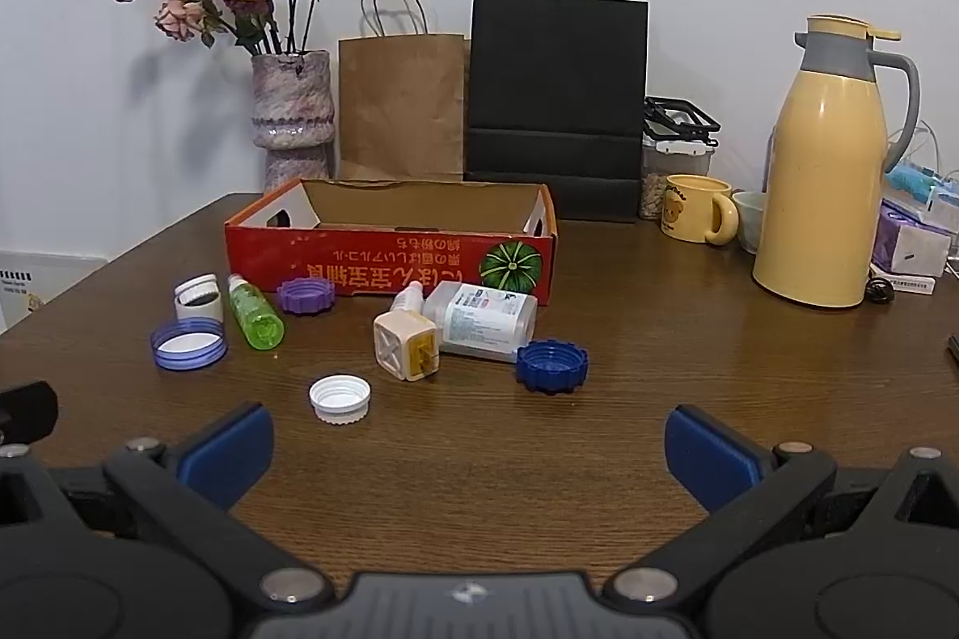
Suppose the yellow mug seen at (697,208) and the white cap seen at (340,399) swapped spots. In the image, which side of the white cap seen at (340,399) would the yellow mug seen at (697,208) then be on: left or right?
Left.
From the camera's view, which side of the dark blue cap seen at (552,365) faces away from the yellow thermos jug seen at (825,169), left or right, so a sideways reach there won't hit the yellow thermos jug seen at (825,169)?
Left.
Rotate the picture so its right edge becomes the top. Is the white jar seen at (199,293) now below or above the yellow mug seen at (697,208)?
Below.
If the wide blue-rimmed lid seen at (187,344) is struck on the side facing away from the beige plug cube seen at (407,344), which way does it get knocked from the camera's view, right or left?
Right.
Is pulling the yellow thermos jug seen at (825,169) to the left in the photo a way to move it away from the white jar seen at (199,293)?
No.
Would the yellow mug seen at (697,208) need a longer hook than the white cap seen at (340,399) to pull it in to the camera?
Yes.
